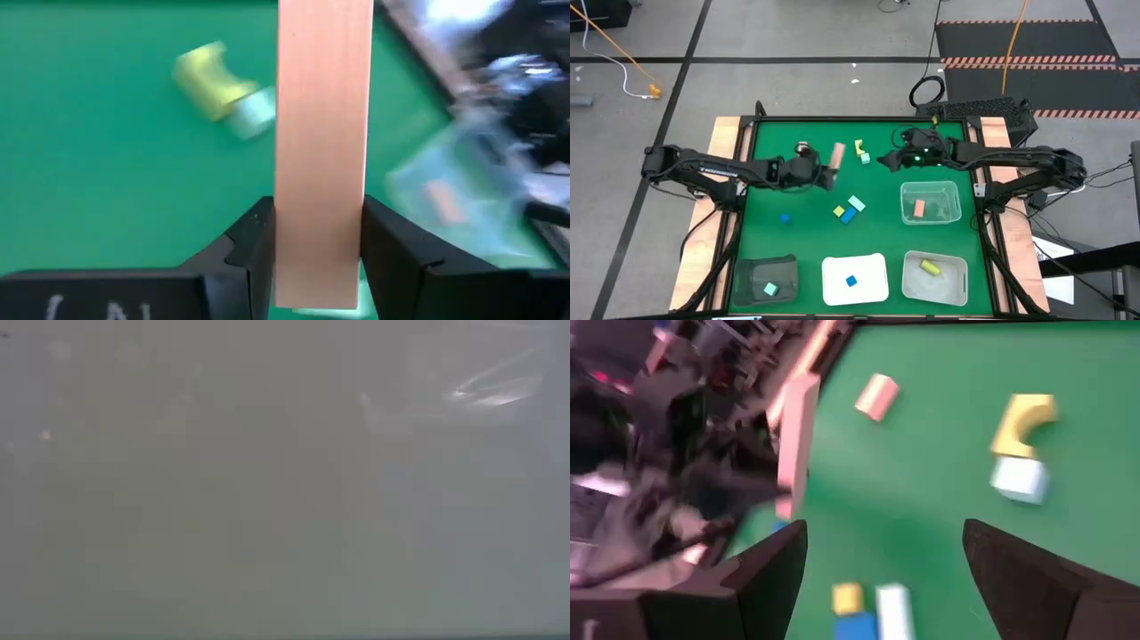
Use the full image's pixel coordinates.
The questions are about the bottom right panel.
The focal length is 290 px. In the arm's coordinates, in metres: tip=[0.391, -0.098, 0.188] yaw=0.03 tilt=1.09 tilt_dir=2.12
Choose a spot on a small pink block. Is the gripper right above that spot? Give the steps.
Small pink block: pixel (875, 395)
Where the gripper would land: (1031, 589)
Error right in the image: about -0.123 m
Error up in the image: about 0.275 m
Image right, in the arm's axes = (cos(yaw), sin(yaw)) = (cos(0.03), sin(0.03)) = (1.000, 0.030)
Image up, in the arm's axes = (-sin(yaw), cos(yaw)) = (-0.030, 1.000)
Move = error right * image right + error up * image up = -0.123 * (1.000, 0.030) + 0.275 * (-0.030, 1.000) = (-0.131, 0.271) m
New position = tip + move = (0.391, -0.098) + (-0.131, 0.271) = (0.260, 0.173) m
Distance to move = sqrt((-0.131)^2 + 0.271^2) = 0.301 m
Lined up (within 0.02 m)? 0.301 >= 0.02, so no
